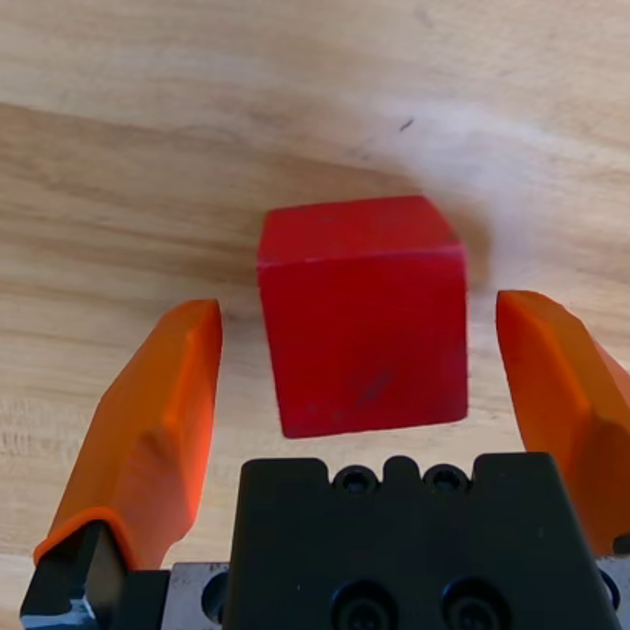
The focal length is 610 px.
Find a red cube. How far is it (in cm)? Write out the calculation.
Position in the image: (363, 288)
Edges: (266, 325), (465, 304)
Span in pixels = sqrt((465 - 266)**2 + (325 - 304)**2) = 200 px
Actual span ~ 3.8 cm
Distance = focal length * actual span / span in pixels = 610 * 3.8 / 200 = 11.6 cm
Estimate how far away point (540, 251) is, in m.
0.157
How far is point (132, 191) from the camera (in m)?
0.147
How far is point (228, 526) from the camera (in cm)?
18.8
